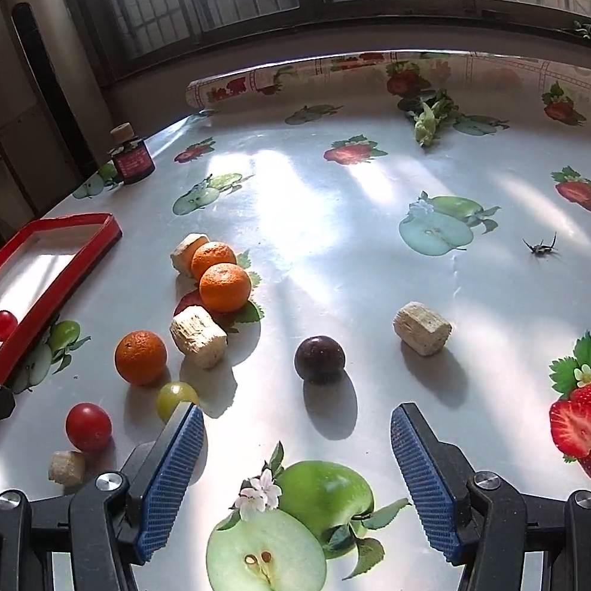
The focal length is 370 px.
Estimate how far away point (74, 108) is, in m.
1.489
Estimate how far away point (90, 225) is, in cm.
39.5
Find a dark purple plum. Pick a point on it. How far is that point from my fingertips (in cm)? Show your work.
Where the fingertips would meet: pixel (297, 415), depth: about 12.9 cm
Dark purple plum: pixel (320, 359), depth: about 19.4 cm
Ahead = object depth - fingertip depth = 19.4 - 12.9 = 6.5 cm
Right of the fingertips: about 1.2 cm
Down from the fingertips: about -1.2 cm
Distance = sqrt(ahead^2 + right^2 + down^2) = sqrt(6.5^2 + 1.2^2 + (-1.2)^2) = 6.7 cm
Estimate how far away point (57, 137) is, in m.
1.639
